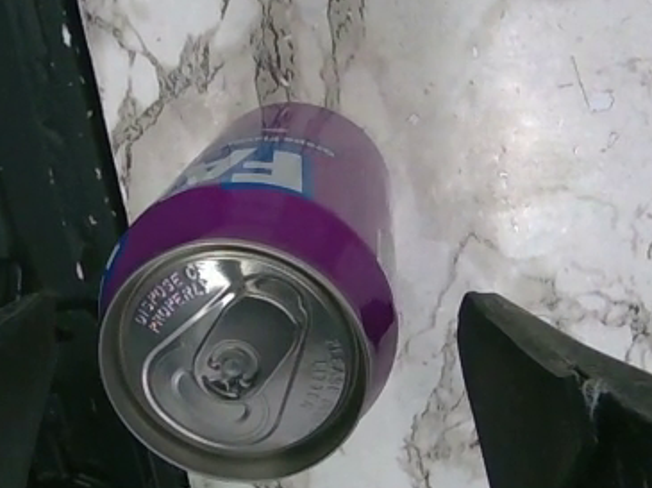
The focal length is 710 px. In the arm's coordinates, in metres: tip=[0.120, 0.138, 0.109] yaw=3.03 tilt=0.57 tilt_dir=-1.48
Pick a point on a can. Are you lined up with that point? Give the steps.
Can: at (247, 338)
Spot straight below the gripper: (257, 304)
Offset right in the picture ≈ 0.000 m
Offset up in the picture ≈ 0.001 m
Picture right, in the arm's axes = (cos(yaw), sin(yaw)) = (cos(3.03), sin(3.03)) = (-0.994, 0.111)
Picture up, in the arm's axes = (-sin(yaw), cos(yaw)) = (-0.111, -0.994)
Move = offset right · picture right + offset up · picture up = 0.000 · (-0.994, 0.111) + 0.001 · (-0.111, -0.994) = (0.000, -0.001) m
New position = tip + move = (0.120, 0.138) + (0.000, -0.001) = (0.120, 0.137) m
Length of the move = √(0.000² + (-0.001)²) = 0.001 m
Lined up (within 0.02 m)? 0.001 < 0.02, so yes
